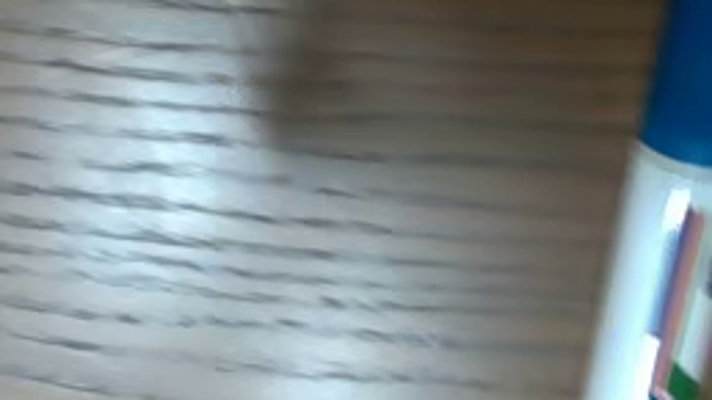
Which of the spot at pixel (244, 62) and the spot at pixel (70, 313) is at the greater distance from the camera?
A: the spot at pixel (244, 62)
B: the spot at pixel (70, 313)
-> B
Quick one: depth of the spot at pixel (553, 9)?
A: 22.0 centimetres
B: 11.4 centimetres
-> B
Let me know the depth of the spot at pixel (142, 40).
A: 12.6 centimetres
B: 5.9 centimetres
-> A
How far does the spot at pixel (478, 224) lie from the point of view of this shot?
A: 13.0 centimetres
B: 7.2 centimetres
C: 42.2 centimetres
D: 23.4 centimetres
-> A
